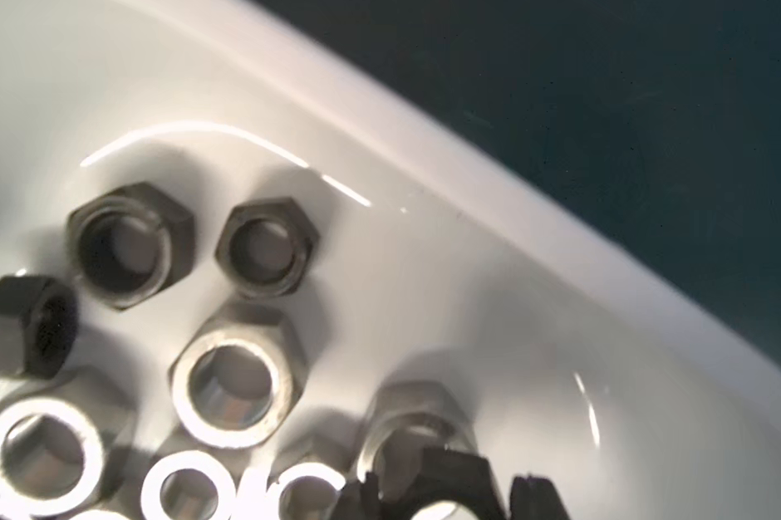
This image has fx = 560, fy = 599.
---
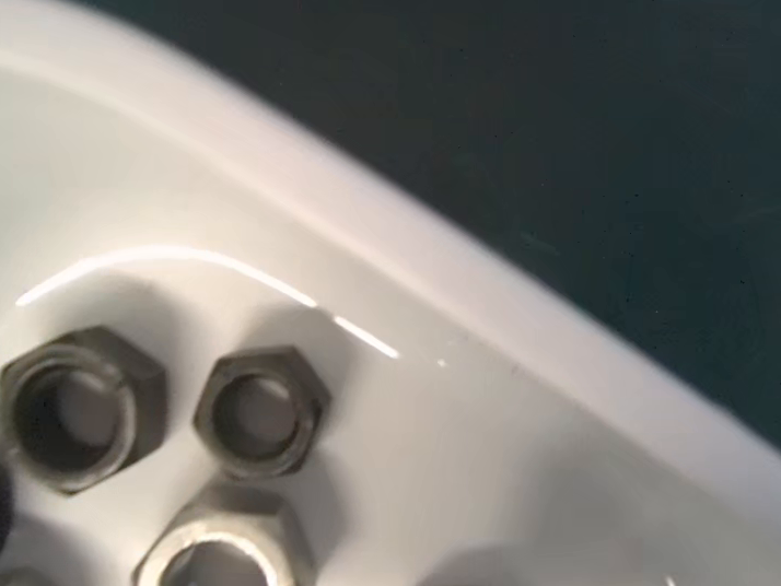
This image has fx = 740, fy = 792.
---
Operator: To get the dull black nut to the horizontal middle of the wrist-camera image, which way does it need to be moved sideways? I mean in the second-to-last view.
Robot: Right.
